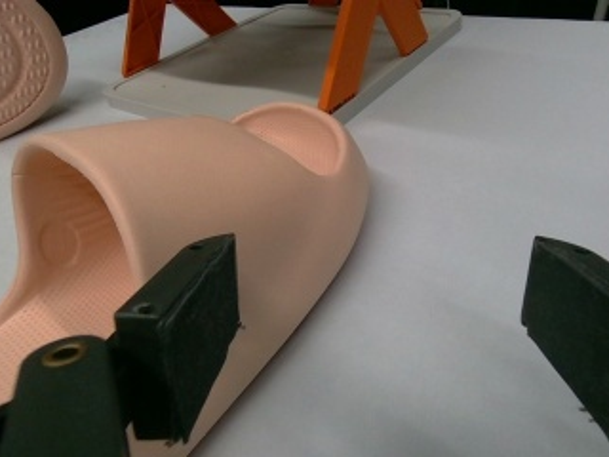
[request] How much distance lies between the point at (90, 244) and the point at (212, 75), point to point?
Options: 12.2 cm | 24.1 cm
[reply] 24.1 cm
[request] What depth would a depth sensor at the camera report for the point at (90, 244)?
Options: 17.8 cm | 31.9 cm
[reply] 17.8 cm
[request] Give the 3D distance separating the point at (387, 67) and the point at (469, 39).
Options: 6.7 cm | 2.6 cm | 4.1 cm | 10.7 cm
[reply] 10.7 cm
[request] Work out how far the point at (233, 46) is from the point at (206, 347).
Options: 40.0 cm | 85.1 cm
[reply] 40.0 cm
[request] Is the point at (387, 67) or is the point at (14, 372) the farther one from the camera?
Options: the point at (387, 67) | the point at (14, 372)
[reply] the point at (387, 67)
